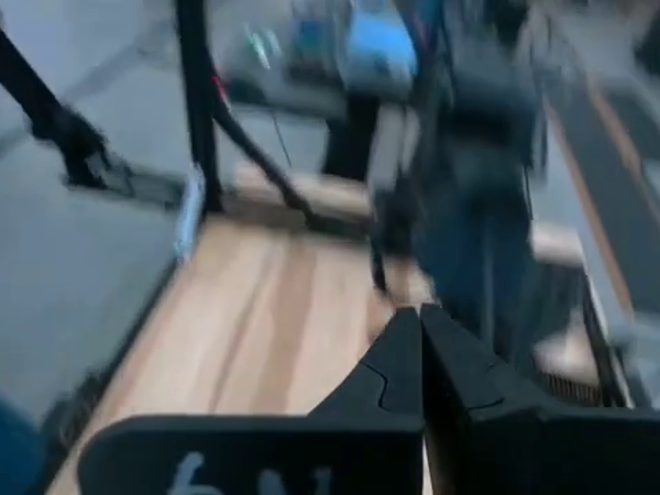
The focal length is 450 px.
Now find how far point (413, 403) is from point (376, 334). [metres] approximately 0.68 m
Now find how far point (179, 161) is from point (206, 77). [metres] approximately 2.01 m
Now find how far point (118, 81) is from point (607, 260). [metres] approximately 3.29 m
what is distance of point (118, 81) to the camera
[metres] approximately 3.18 m
From where the camera sits, does point (607, 260) lie nearer than point (413, 403)? Yes or no? no
the depth at point (206, 77), in metres? approximately 0.69 m
What's the depth of point (644, 142) in this frame, in metres? approximately 3.32 m
